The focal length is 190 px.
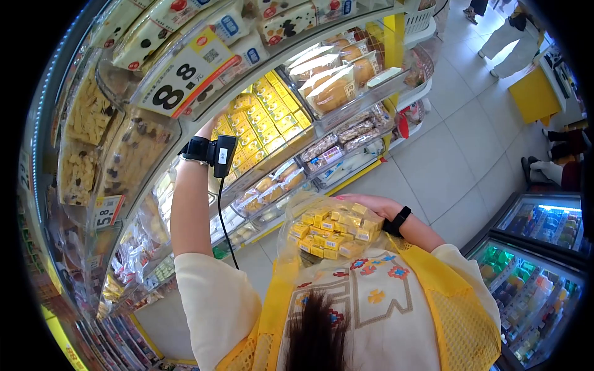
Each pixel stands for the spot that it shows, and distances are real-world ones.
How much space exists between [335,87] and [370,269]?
0.29 metres

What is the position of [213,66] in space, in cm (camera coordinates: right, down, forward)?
(-8.7, -11.8, 13.0)

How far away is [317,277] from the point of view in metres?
0.28

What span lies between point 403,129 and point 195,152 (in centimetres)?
72.8

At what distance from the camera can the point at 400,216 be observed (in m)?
0.38

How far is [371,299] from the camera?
0.674 feet

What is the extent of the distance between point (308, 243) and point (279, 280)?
9.5cm

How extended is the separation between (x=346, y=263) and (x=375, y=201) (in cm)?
16.4

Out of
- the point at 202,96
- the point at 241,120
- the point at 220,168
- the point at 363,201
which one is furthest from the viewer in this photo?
the point at 363,201

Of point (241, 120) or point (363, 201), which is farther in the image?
point (363, 201)

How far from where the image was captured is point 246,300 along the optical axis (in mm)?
255

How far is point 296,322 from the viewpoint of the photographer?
0.626 ft

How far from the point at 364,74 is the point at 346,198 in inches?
11.29

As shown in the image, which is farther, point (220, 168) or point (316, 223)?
point (316, 223)

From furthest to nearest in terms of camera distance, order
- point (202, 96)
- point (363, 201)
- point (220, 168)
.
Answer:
1. point (363, 201)
2. point (220, 168)
3. point (202, 96)

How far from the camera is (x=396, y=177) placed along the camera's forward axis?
1.27m

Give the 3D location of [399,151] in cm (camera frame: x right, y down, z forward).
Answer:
(67.9, -31.0, 125.6)

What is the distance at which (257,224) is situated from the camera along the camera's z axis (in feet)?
2.76

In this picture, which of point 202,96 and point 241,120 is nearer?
point 202,96

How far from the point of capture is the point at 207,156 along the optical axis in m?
0.27

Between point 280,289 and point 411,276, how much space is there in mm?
196

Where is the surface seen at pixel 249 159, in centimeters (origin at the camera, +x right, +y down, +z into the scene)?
(-11.4, -6.9, 36.2)

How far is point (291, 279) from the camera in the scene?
0.29m
